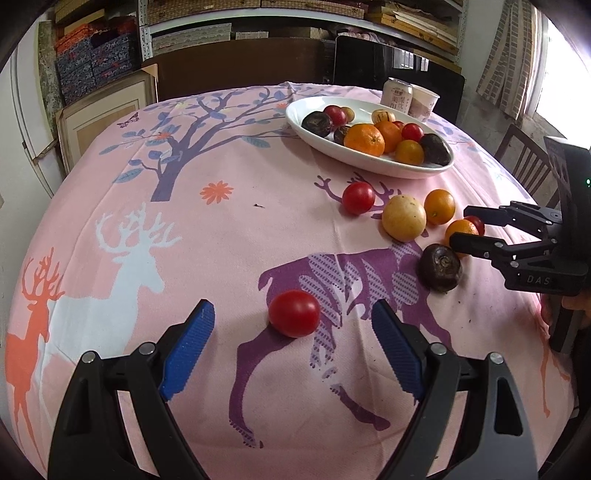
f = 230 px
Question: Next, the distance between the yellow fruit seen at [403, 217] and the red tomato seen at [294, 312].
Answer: 116 millimeters

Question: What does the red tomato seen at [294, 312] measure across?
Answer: 29 millimeters

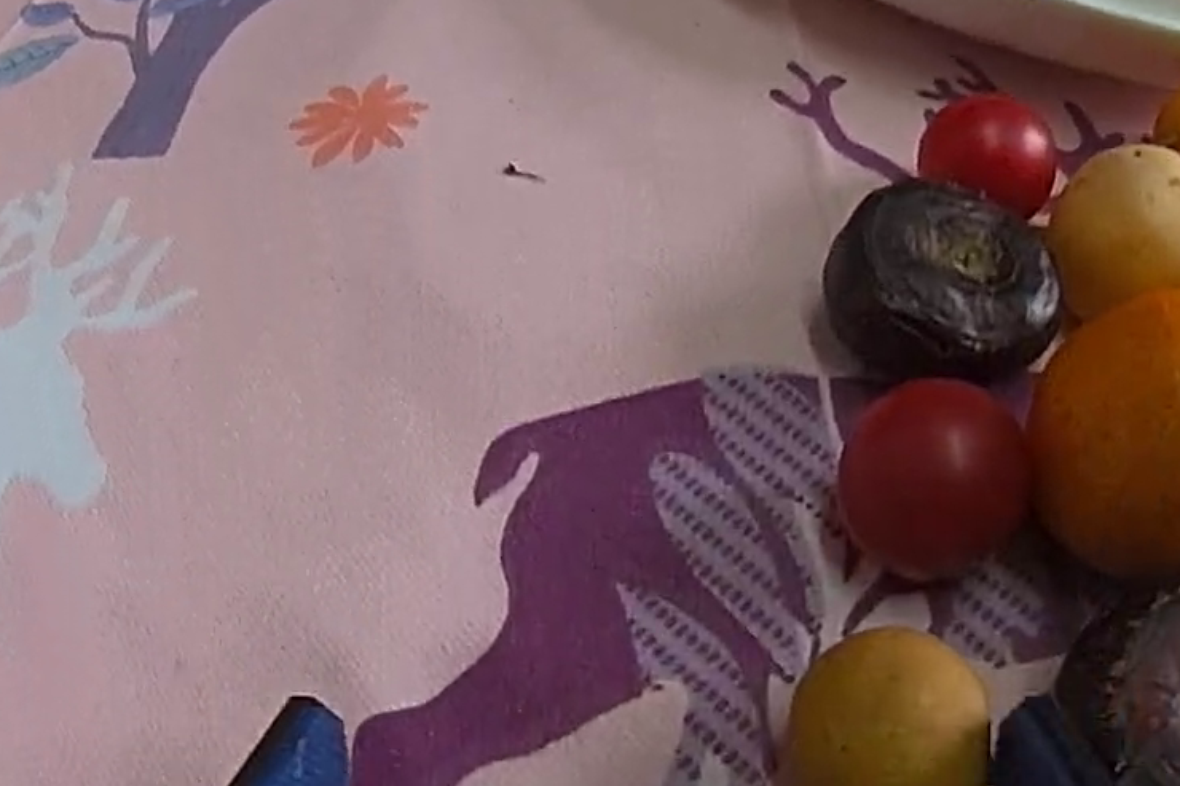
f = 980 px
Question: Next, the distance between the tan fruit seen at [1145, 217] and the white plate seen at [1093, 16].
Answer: 67 millimeters

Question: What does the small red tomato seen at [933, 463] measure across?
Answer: 30 millimeters

